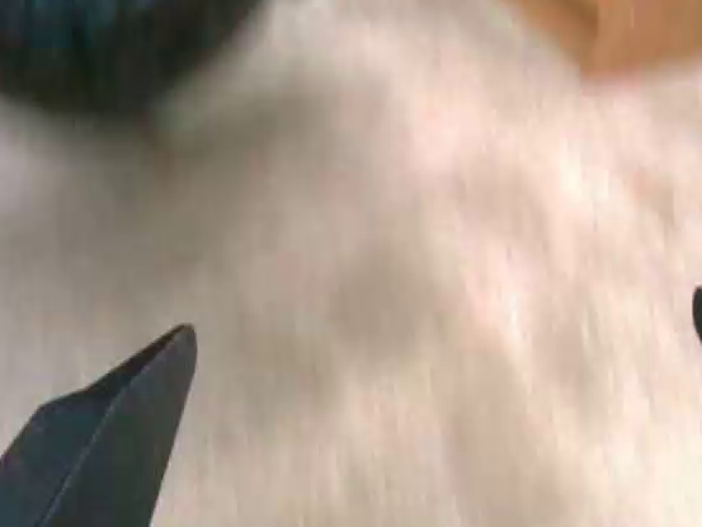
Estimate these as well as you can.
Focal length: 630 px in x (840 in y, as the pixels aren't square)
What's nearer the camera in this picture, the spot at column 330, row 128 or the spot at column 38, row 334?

the spot at column 38, row 334

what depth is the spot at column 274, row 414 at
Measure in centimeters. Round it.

roughly 31 cm

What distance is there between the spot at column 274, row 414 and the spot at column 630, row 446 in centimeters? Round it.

roughly 19 cm

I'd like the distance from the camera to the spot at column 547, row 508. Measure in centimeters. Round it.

roughly 30 cm

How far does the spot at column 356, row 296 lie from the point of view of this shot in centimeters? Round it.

roughly 36 cm

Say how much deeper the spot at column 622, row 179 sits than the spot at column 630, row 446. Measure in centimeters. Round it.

roughly 15 cm

